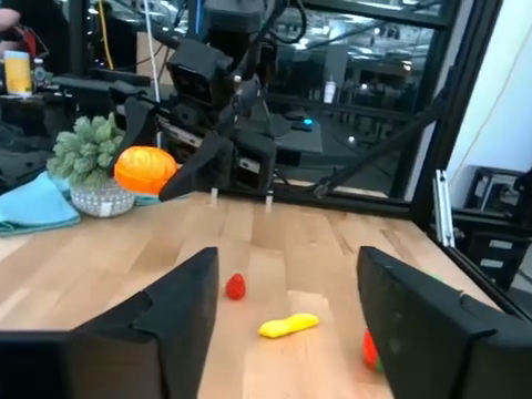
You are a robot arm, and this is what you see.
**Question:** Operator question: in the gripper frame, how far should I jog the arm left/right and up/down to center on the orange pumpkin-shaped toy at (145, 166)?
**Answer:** 4.0in to the left; 0.8in down

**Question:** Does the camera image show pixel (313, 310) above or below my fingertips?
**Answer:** below

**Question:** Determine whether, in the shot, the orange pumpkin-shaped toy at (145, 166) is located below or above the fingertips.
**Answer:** above

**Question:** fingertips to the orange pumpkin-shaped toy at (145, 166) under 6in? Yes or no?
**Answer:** no

